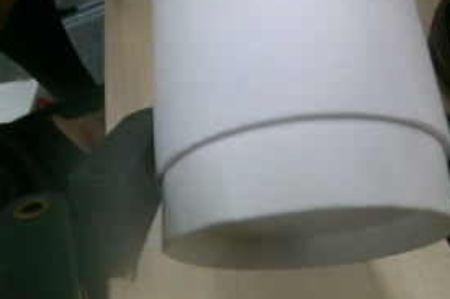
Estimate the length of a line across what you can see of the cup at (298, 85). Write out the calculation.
Physical span ≈ 5.4 cm
Endpoints: (154, 93), (433, 78)
Span in the image = √((433 − 154)² + (93 − 78)²) = 279 px
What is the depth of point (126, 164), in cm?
6.3
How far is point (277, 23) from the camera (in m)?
0.060
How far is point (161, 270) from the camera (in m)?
0.181
